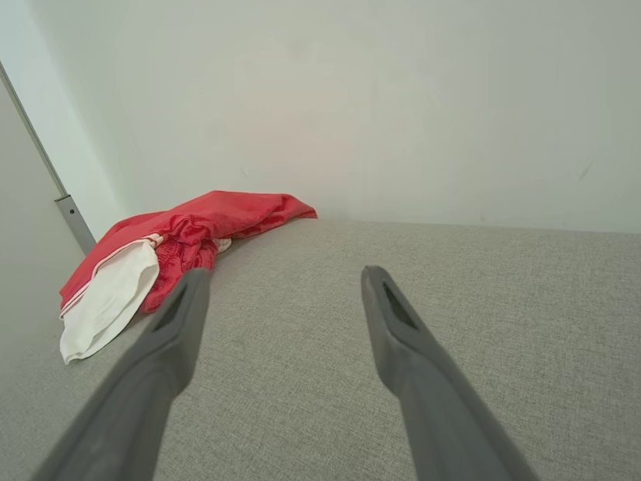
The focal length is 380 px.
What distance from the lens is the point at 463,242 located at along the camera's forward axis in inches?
15.36

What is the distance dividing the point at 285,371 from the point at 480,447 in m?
0.218

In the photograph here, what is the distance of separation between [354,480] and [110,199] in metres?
1.192

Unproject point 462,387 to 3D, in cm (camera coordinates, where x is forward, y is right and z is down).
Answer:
(7.3, 2.6, 2.8)

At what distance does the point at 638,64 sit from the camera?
425 millimetres

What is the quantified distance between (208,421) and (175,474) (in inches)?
1.37

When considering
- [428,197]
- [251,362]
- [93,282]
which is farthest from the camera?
[428,197]

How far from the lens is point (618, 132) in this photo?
1.520 feet

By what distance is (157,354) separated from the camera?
0.077 metres

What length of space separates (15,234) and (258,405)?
103.0cm

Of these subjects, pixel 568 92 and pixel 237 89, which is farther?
pixel 237 89

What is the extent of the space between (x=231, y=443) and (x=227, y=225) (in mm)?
278

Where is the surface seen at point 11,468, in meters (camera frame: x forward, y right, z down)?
(0.254, -0.223, 0.165)

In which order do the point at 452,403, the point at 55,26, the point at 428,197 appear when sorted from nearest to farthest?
the point at 452,403 < the point at 428,197 < the point at 55,26

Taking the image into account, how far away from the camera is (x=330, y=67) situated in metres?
0.601

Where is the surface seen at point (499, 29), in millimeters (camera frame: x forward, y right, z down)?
(473, 218, -258)

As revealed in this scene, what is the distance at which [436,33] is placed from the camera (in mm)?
507

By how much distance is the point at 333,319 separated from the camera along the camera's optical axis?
11.98 inches

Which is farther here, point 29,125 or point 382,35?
point 29,125

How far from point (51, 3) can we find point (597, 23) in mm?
1112

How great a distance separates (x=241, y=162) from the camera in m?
0.791

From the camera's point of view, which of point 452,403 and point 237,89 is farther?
point 237,89

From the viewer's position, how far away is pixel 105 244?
47.3cm
